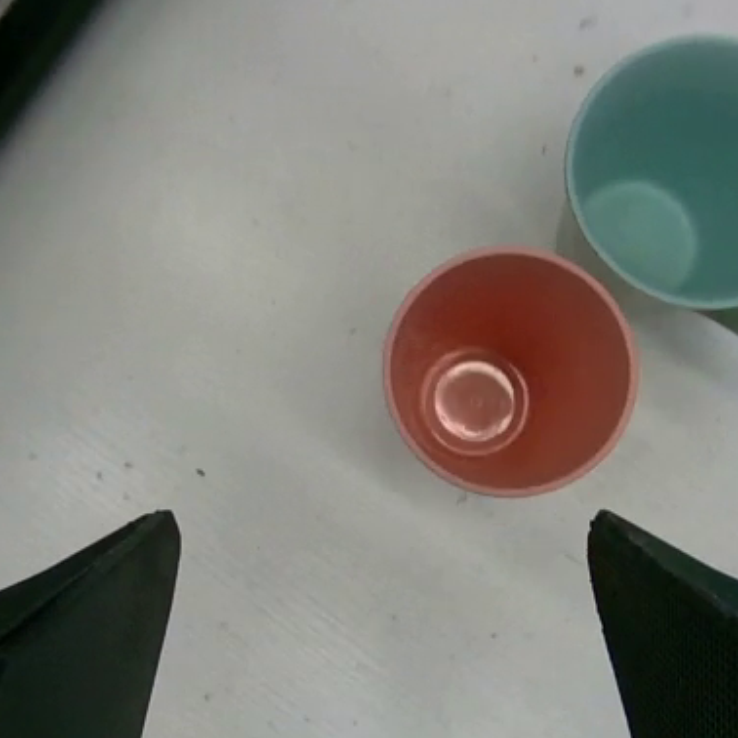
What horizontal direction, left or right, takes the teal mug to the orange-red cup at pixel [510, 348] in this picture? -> left
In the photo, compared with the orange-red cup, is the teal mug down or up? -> up
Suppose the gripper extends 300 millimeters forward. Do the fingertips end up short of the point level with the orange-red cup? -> No
